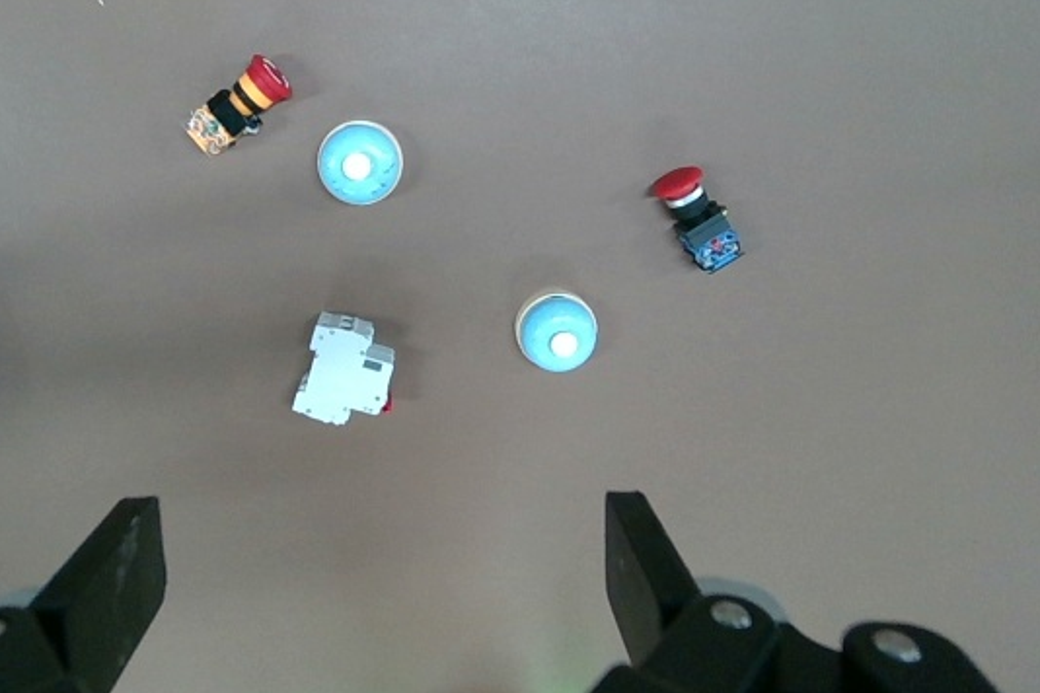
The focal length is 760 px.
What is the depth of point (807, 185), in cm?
58.9
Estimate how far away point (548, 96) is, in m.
0.572
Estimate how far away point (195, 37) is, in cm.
55.9
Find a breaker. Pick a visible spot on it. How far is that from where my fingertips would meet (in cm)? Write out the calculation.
Where the fingertips would meet: pixel (383, 508), depth ≈ 16.4 cm
Breaker: pixel (343, 368), depth ≈ 57.9 cm
Ahead = object depth - fingertip depth = 57.9 - 16.4 = 41.5 cm
Right of the fingertips ≈ -5.8 cm
Down from the fingertips ≈ 4.3 cm
Straight-line distance = √(ahead² + right² + down²) = √(41.5² + (-5.8)² + 4.3²) = 42.1 cm
